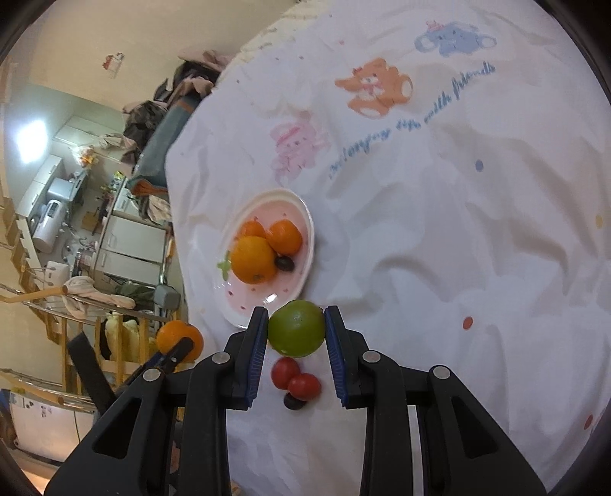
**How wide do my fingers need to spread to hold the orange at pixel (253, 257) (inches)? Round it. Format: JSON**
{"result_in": 2}

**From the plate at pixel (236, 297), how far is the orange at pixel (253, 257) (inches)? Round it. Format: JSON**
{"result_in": 4}

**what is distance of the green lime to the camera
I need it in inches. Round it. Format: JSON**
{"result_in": 4}

